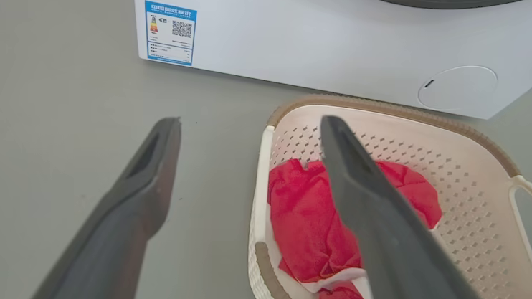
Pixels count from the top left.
### Would rotating the camera to the left push the laundry basket at (409, 137) further from the centre of view?
Yes.

### Poking the laundry basket at (409, 137) so it moves toward the image's vertical centre line: left or right side?
Right.

